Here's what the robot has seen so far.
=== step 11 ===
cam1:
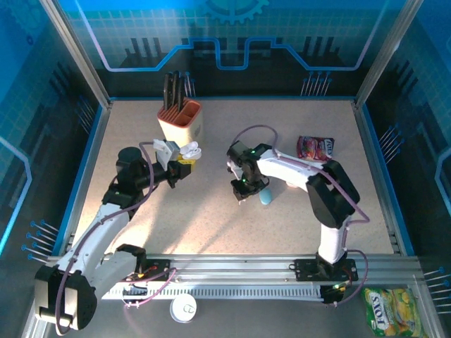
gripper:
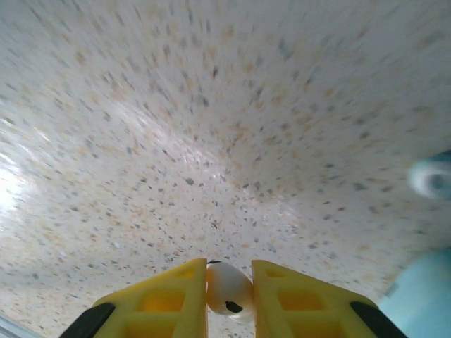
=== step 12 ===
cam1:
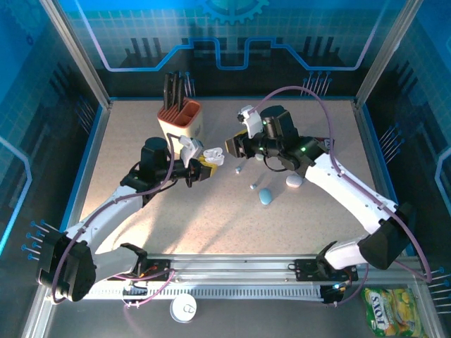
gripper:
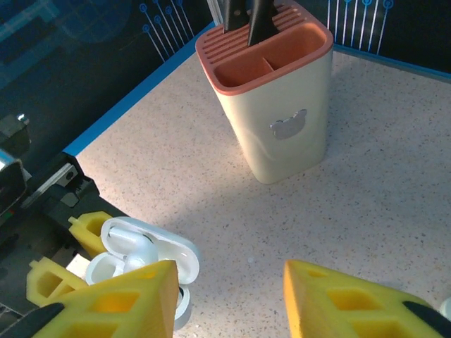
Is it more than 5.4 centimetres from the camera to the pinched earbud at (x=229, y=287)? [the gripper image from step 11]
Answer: yes
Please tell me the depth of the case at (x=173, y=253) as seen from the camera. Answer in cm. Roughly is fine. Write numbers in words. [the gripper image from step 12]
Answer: fourteen centimetres
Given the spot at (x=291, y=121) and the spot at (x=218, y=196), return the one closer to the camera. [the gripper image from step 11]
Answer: the spot at (x=291, y=121)
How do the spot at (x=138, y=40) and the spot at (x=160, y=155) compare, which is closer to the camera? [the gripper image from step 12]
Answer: the spot at (x=160, y=155)
